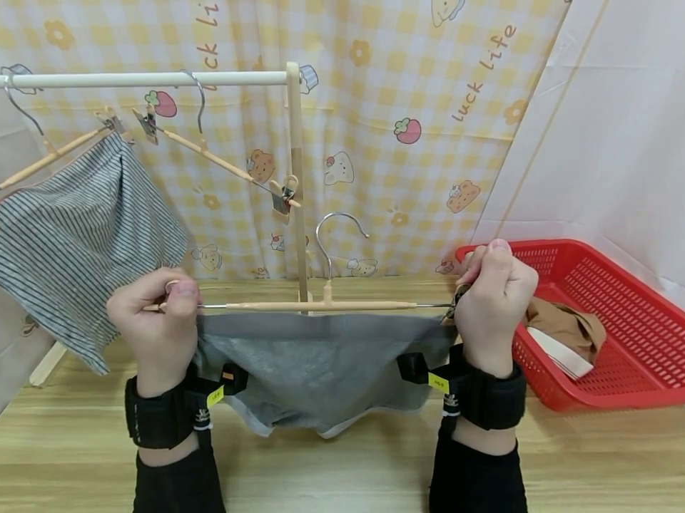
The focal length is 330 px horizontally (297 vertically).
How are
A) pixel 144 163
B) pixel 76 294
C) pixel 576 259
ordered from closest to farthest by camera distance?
pixel 76 294
pixel 144 163
pixel 576 259

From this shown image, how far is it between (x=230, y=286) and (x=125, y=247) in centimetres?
26.1

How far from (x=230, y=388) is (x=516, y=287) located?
275mm

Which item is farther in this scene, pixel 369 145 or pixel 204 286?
pixel 204 286

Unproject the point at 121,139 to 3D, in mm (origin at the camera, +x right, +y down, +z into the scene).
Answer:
(-316, -187, 449)

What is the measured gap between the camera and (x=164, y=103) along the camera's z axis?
47.3cm

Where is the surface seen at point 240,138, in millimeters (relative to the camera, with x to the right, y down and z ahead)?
(-160, -206, 512)

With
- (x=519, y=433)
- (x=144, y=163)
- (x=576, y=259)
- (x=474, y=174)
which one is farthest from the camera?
(x=576, y=259)

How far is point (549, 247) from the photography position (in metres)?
0.703

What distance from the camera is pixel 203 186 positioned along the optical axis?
55.8 centimetres

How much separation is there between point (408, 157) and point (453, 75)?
135 mm

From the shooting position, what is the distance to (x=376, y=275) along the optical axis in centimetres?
73.4

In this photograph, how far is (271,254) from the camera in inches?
27.25

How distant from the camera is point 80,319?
0.373 m

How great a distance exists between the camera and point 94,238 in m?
0.402

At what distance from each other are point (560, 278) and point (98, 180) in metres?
0.831

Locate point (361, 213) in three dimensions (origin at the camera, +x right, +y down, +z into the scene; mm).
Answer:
(35, -89, 627)

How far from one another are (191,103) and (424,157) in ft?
1.211

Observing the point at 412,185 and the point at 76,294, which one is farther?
the point at 412,185

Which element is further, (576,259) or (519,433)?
(576,259)

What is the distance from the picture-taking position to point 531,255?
2.385 feet

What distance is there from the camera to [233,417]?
0.458 meters

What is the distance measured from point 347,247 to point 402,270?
0.134 meters
